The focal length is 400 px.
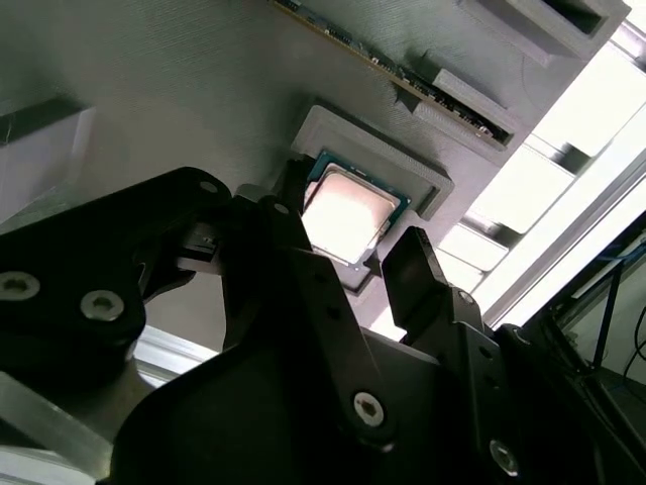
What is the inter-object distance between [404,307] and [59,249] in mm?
102

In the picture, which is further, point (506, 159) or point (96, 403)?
point (506, 159)

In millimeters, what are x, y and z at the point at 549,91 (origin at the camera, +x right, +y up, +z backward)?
(78, 51, -136)

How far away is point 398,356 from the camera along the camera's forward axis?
0.291 ft

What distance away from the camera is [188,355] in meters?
0.216

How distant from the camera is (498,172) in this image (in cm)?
15.1

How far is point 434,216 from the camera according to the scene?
0.528 feet

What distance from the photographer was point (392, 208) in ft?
0.480

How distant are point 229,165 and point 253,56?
40mm

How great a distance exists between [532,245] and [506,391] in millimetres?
113

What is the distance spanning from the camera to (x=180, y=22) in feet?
0.416

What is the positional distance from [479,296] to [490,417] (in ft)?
0.417

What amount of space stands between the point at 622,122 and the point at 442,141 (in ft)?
0.232

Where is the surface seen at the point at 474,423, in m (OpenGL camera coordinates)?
(0.027, -0.033, -0.071)

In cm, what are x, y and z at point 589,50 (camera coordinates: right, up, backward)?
(7.3, 5.2, -10.8)

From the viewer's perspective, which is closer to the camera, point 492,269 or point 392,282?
point 392,282

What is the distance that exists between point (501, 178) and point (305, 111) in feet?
0.274

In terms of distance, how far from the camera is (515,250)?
0.179 m

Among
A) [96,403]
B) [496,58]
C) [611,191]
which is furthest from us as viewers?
[611,191]

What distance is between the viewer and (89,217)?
0.267 feet

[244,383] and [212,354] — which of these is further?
[212,354]

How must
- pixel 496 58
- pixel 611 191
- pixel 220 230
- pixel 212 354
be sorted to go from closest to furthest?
pixel 220 230, pixel 496 58, pixel 611 191, pixel 212 354

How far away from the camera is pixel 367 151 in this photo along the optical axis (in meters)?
0.137
